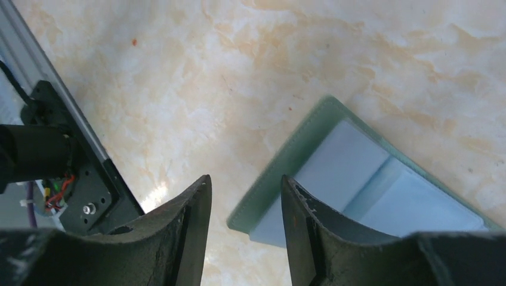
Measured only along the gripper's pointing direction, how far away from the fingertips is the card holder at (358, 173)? 0.6 inches.
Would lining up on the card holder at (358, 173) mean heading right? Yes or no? Yes.
